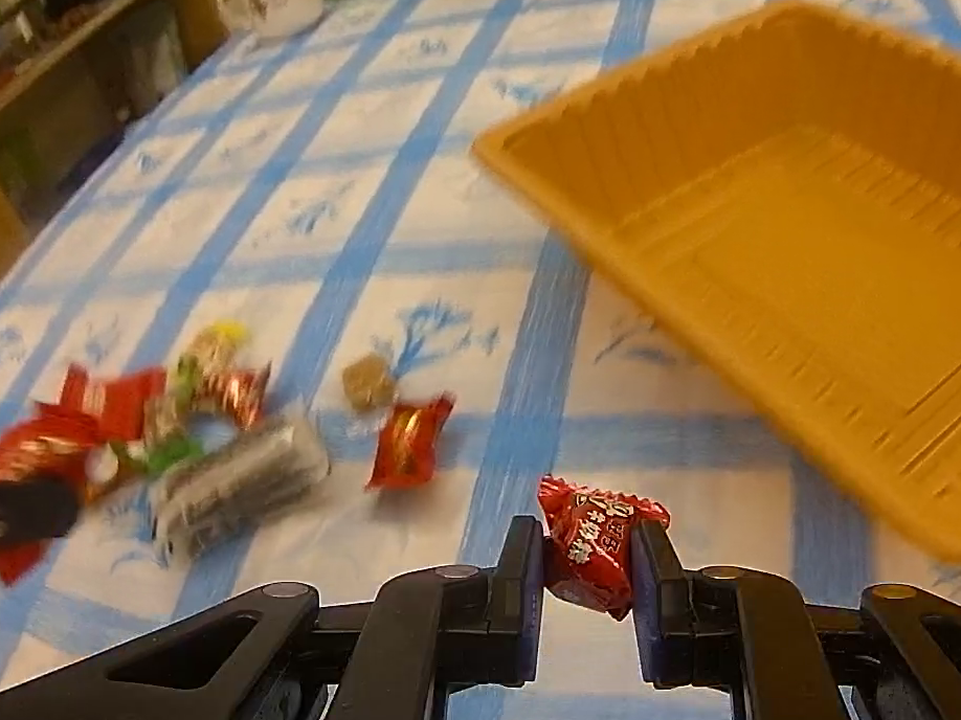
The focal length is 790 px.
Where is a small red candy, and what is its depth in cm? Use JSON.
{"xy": [589, 525], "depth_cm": 13.8}
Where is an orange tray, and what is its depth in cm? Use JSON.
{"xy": [939, 266], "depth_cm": 32.3}
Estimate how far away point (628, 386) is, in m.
0.312
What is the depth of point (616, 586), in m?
0.132
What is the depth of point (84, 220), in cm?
55.4
